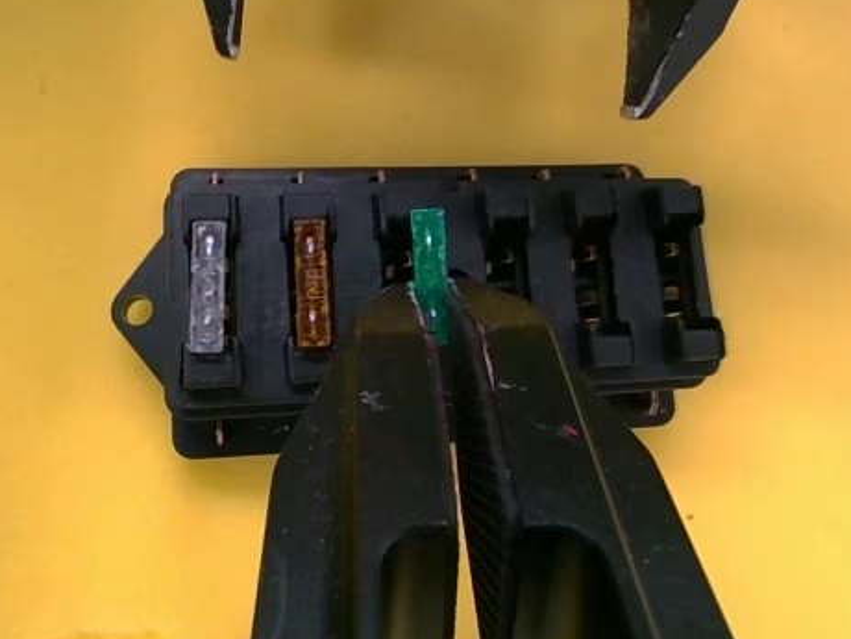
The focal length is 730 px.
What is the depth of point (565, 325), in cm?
12.2
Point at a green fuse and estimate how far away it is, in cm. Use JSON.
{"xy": [426, 269], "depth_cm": 10.3}
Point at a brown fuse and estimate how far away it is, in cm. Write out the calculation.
Position in the image: (309, 286)
Edges: (310, 219), (314, 349)
Apparent size = sqrt((314 - 310)**2 + (349 - 219)**2) = 130 px
True size ~ 2.1 cm
Distance = focal length * true size / apparent size = 730 * 2.1 / 130 = 11.8 cm
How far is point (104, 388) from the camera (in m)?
0.129
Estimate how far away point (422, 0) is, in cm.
15.5
